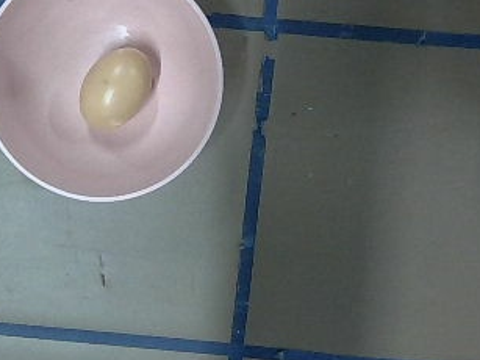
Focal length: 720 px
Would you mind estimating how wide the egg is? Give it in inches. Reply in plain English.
My estimate is 2.3 in.
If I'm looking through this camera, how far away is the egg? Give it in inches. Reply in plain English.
Maybe 18.3 in.
